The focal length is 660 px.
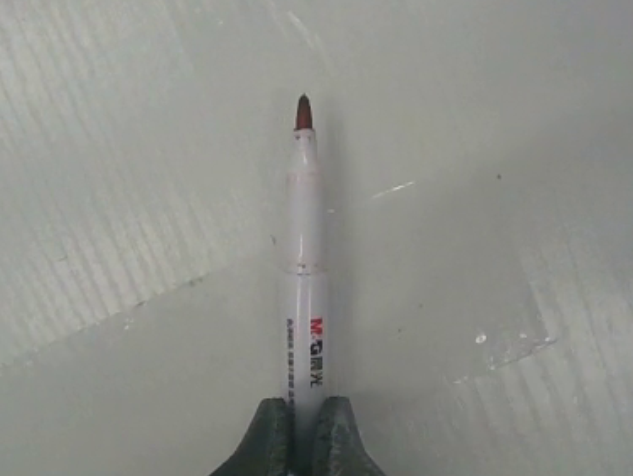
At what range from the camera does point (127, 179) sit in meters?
0.150

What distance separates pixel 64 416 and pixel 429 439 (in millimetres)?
87

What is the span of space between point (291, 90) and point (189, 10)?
2.7cm

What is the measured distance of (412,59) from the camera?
145 millimetres

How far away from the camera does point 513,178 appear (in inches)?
5.75

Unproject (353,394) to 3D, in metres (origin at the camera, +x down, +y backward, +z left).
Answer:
(0.037, -0.152, -0.009)

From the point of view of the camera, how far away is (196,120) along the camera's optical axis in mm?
148

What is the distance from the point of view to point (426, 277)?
149 mm

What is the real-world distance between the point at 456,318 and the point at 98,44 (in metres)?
0.099

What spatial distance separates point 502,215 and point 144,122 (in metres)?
0.082

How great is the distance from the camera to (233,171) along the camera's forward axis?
149 millimetres

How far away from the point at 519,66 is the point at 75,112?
0.098 meters

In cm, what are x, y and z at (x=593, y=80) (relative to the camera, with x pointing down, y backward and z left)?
(-3.4, -14.3, -6.0)

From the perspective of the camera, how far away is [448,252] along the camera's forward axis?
14.8 centimetres

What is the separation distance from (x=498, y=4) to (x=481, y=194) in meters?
0.040

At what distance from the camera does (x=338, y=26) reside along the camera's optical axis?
0.145 m

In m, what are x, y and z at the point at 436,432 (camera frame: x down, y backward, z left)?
(0.046, -0.151, -0.028)

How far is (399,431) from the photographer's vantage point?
5.98 inches
